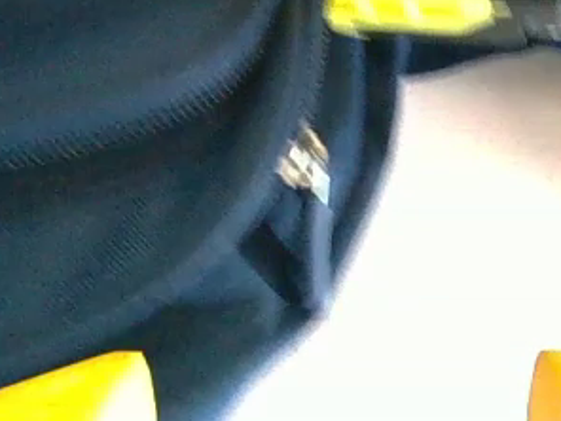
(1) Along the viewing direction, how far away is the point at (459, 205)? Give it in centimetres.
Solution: 28.5
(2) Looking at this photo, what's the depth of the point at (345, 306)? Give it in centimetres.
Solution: 26.8
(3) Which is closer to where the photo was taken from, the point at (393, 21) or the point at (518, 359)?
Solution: point at (393, 21)
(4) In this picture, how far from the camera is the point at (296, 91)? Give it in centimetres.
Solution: 14.7
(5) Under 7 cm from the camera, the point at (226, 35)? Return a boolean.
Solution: False
